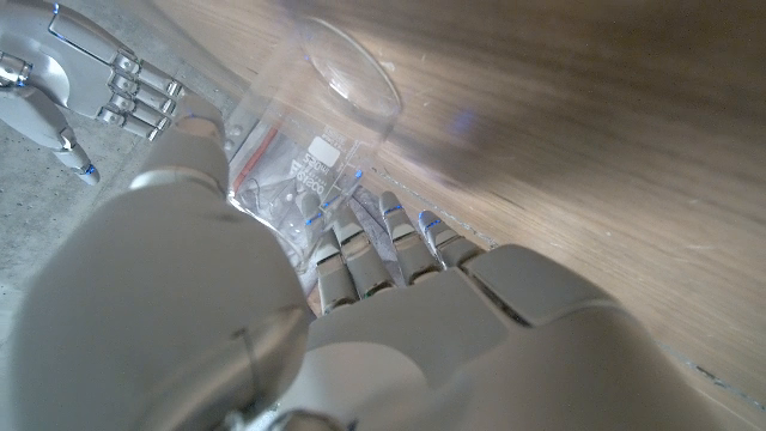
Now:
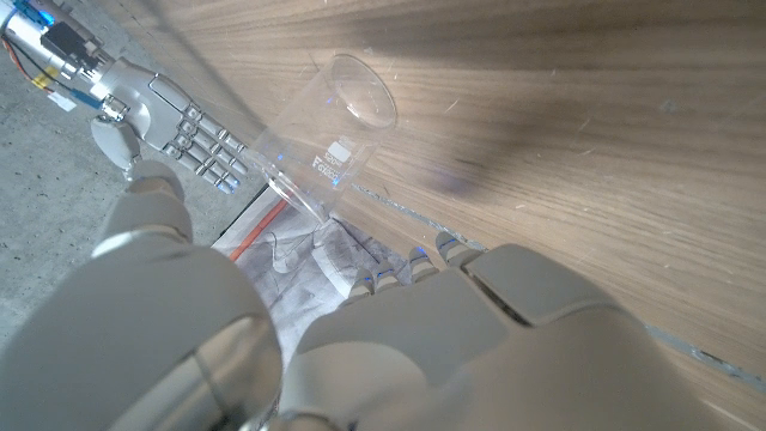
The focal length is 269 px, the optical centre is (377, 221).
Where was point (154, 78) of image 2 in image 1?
[55, 16]
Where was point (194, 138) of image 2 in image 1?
[137, 96]
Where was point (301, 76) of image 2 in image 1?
[274, 46]
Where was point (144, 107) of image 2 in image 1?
[53, 61]
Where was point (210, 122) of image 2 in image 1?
[152, 74]
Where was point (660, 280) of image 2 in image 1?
[688, 331]
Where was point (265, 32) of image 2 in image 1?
out of view
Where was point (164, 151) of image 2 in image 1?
[101, 118]
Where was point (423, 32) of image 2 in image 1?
[483, 82]
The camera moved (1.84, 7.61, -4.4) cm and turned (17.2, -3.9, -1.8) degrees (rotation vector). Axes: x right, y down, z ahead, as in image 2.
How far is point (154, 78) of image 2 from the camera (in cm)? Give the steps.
Same point in image 1: (55, 16)
Lens distortion: small, but non-square pixels can throw off triangulation
Depth ~ 36.0 cm
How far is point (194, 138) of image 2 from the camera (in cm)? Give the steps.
Same point in image 1: (137, 96)
Lens distortion: small, but non-square pixels can throw off triangulation
Depth ~ 41.4 cm
